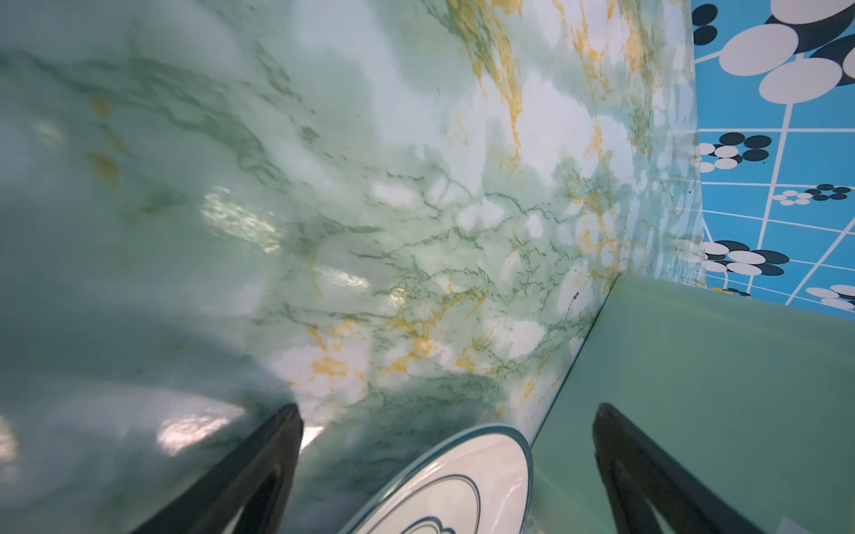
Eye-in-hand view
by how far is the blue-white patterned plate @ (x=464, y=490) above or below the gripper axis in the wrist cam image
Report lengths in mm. 100 mm down
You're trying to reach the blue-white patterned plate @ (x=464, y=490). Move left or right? Right
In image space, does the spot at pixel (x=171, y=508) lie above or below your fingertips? Below
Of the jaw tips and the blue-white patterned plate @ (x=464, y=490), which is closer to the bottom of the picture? The blue-white patterned plate @ (x=464, y=490)
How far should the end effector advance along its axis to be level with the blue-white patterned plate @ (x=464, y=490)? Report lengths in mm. 31 mm
